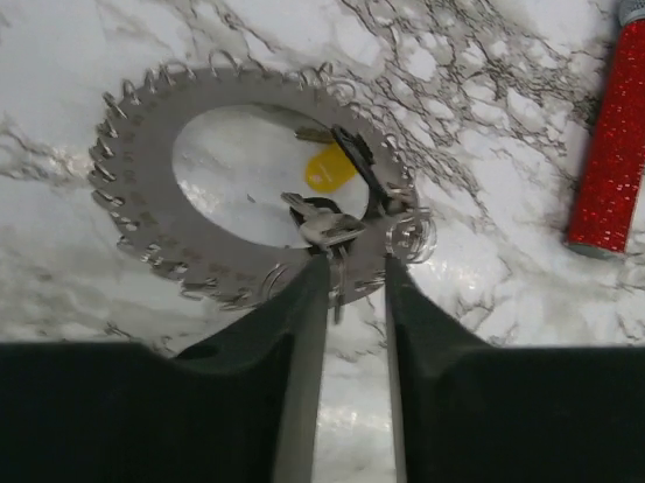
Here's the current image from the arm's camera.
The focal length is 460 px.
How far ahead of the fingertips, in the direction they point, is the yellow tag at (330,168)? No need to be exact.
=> Approximately 10 cm
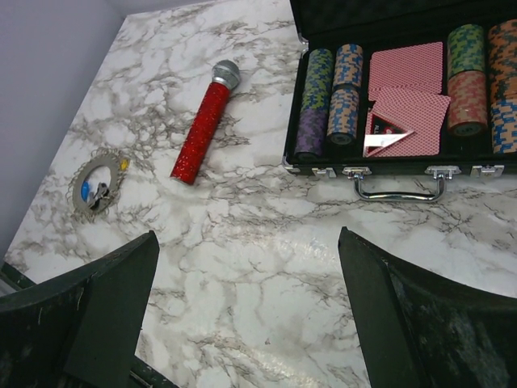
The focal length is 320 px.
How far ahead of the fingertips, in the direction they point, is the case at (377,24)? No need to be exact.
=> Approximately 39 cm
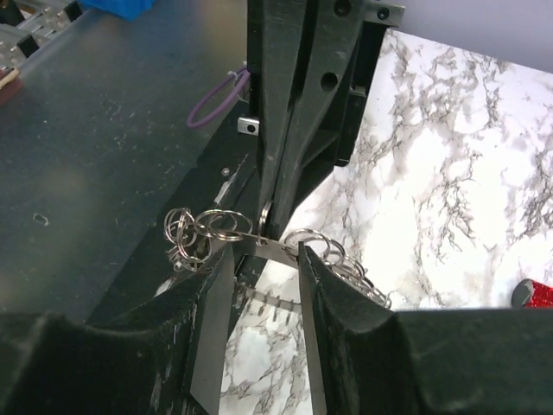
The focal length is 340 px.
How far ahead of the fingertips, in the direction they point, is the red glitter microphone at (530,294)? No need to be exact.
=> Approximately 8 cm
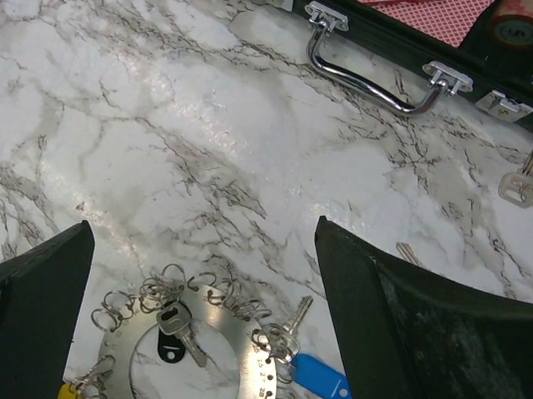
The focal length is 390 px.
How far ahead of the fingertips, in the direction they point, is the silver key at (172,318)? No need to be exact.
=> Approximately 3 cm
